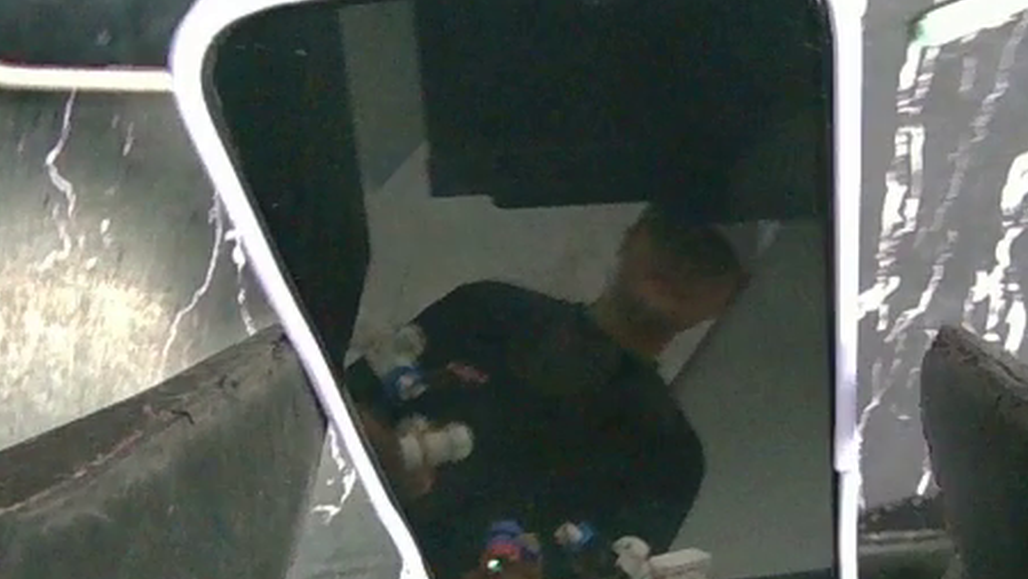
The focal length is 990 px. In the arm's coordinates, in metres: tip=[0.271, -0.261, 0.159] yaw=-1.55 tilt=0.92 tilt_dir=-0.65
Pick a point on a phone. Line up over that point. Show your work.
Phone: pixel (534, 289)
Spot straight below the gripper: (624, 346)
Error right in the picture ≈ -0.023 m
Error up in the picture ≈ 0.014 m
Picture right, in the arm's axes = (cos(yaw), sin(yaw)) = (cos(-1.55), sin(-1.55)) = (0.021, -1.000)
Picture up, in the arm's axes = (-sin(yaw), cos(yaw)) = (1.000, 0.021)
Move = error right × picture right + error up × picture up = -0.023 × (0.021, -1.000) + 0.014 × (1.000, 0.021) = (0.014, 0.023) m
New position = tip + move = (0.271, -0.261) + (0.014, 0.023) = (0.285, -0.238) m
Length of the move = √(0.014² + 0.023²) = 0.027 m
Already lined up (within 0.02 m)? 0.027 ≥ 0.02, so no
